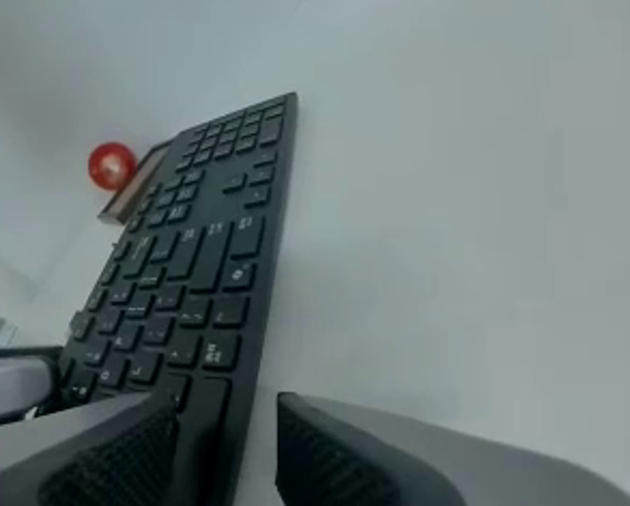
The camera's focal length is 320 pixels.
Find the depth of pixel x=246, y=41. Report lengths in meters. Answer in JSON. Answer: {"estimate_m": 0.375}
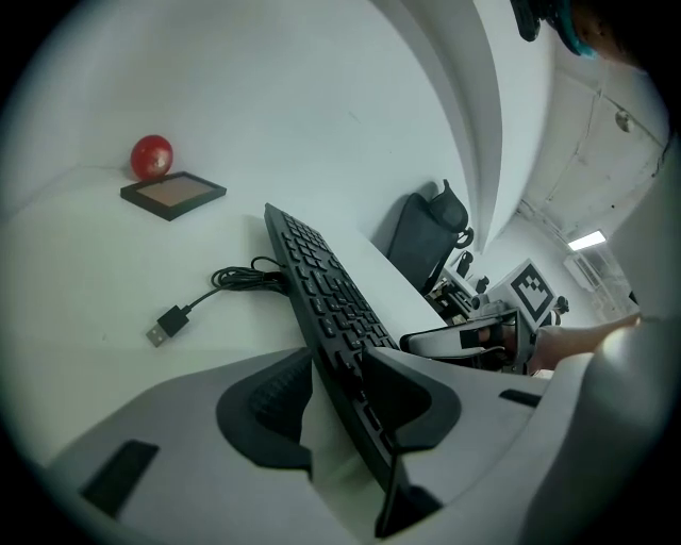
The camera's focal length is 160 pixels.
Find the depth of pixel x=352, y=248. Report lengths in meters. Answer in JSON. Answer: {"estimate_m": 0.430}
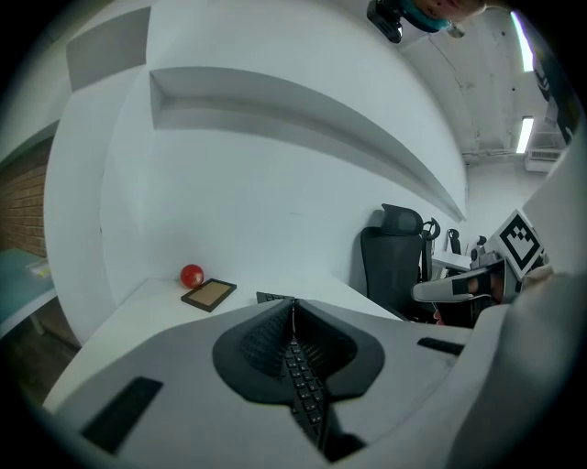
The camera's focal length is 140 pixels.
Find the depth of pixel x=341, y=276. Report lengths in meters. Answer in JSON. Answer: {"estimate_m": 0.745}
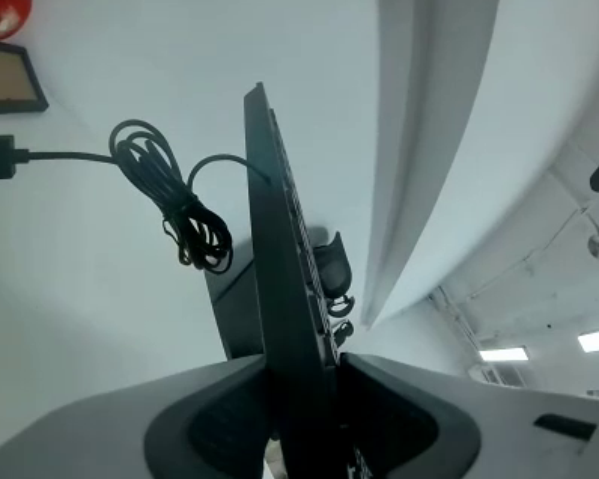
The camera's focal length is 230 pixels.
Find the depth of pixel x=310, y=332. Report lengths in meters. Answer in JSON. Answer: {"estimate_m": 0.095}
